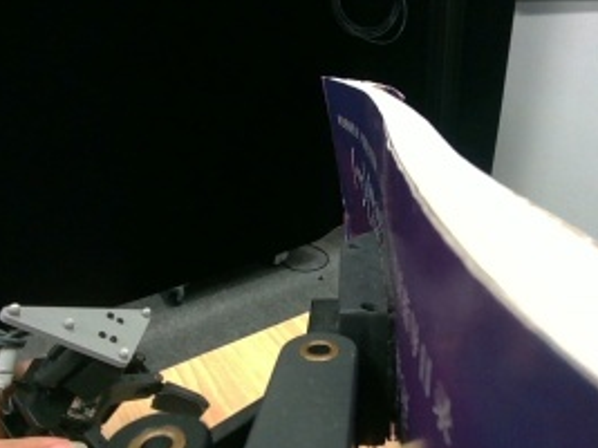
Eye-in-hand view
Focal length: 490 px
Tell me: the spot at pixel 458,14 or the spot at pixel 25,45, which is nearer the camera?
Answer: The spot at pixel 25,45.
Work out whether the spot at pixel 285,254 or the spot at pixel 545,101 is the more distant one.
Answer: The spot at pixel 285,254.
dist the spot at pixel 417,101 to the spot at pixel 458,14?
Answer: 29 centimetres.
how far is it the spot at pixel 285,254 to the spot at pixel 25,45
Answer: 111 centimetres.
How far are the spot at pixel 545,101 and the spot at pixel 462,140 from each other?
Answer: 30 centimetres.
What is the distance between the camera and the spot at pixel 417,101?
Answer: 156 centimetres.
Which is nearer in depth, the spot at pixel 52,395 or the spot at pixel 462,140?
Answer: The spot at pixel 52,395.
